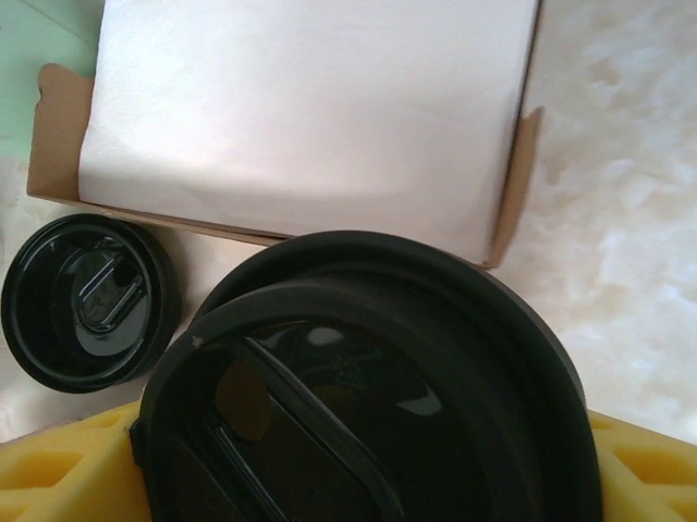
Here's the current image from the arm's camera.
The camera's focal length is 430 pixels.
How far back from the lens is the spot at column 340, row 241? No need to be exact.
Approx. 3 in

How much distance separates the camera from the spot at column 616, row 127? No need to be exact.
Approx. 8 in

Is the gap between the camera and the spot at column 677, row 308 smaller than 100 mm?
No

